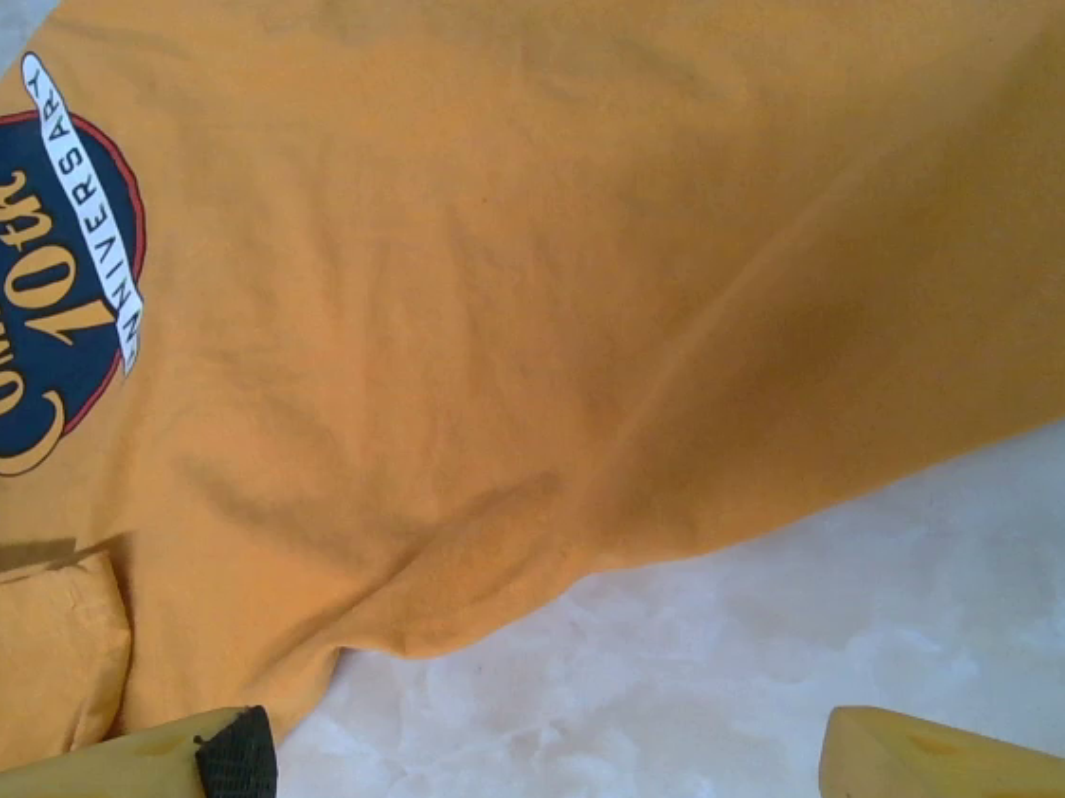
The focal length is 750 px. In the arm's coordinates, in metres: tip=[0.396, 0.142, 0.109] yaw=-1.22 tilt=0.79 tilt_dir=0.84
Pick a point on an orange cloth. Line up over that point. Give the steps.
Orange cloth: pixel (514, 298)
Spot straight below the gripper: (716, 691)
Error right in the image ≈ -0.053 m
Error up in the image ≈ 0.111 m
Image right, in the arm's axes = (cos(yaw), sin(yaw)) = (cos(-1.22), sin(-1.22)) = (0.344, -0.939)
Image up, in the arm's axes = (-sin(yaw), cos(yaw)) = (0.939, 0.344)
Move = error right × image right + error up × image up = -0.053 × (0.344, -0.939) + 0.111 × (0.939, 0.344) = (0.086, 0.088) m
New position = tip + move = (0.396, 0.142) + (0.086, 0.088) = (0.482, 0.230) m
Length of the move = √(0.086² + 0.088²) = 0.123 m
Lined up before the move (within 0.02 m)? 0.123 ≥ 0.02, so no
